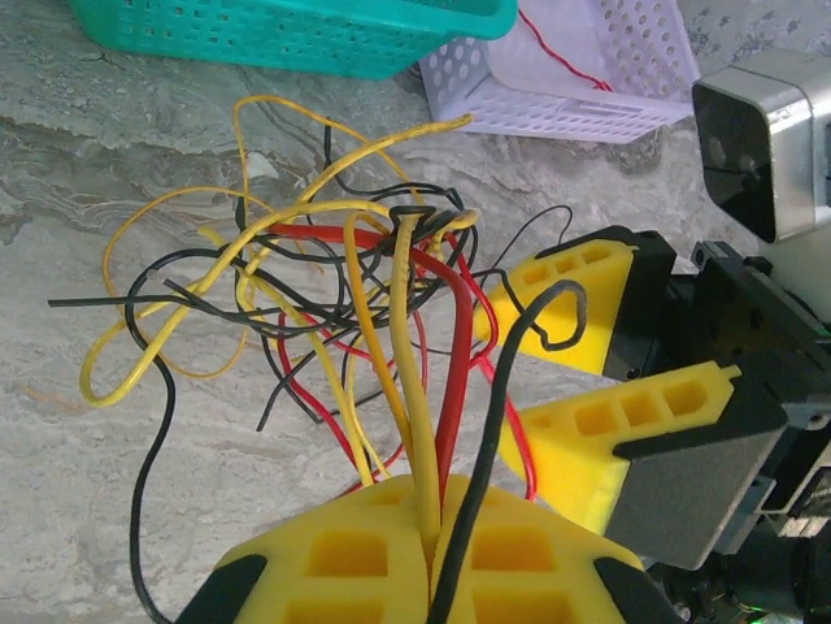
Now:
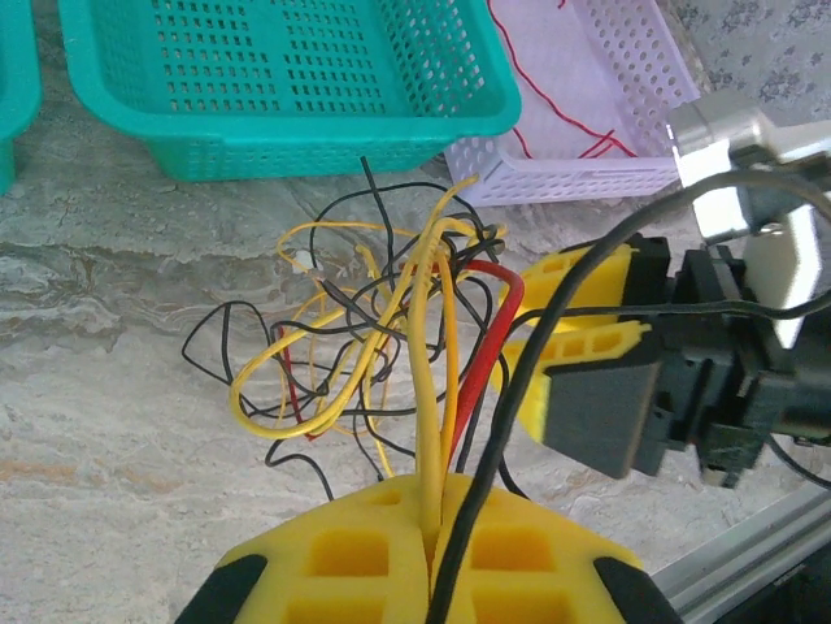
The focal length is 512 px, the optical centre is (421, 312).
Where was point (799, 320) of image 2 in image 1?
out of view
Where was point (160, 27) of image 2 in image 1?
out of view
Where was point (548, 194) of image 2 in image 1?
[527, 125]
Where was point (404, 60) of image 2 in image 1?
out of view
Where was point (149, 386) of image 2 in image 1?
[61, 290]
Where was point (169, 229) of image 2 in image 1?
[92, 105]
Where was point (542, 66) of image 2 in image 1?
out of view
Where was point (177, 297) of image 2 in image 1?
[99, 188]
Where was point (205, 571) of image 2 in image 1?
[124, 505]
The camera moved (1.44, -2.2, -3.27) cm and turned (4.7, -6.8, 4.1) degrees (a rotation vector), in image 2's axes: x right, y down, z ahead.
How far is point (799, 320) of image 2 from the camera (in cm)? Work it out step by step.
Same point in image 1: out of view, so can't triangulate
Depth ≈ 17.1 cm
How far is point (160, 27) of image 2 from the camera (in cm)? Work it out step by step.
Same point in image 1: out of view, so can't triangulate
Depth ≈ 37.6 cm
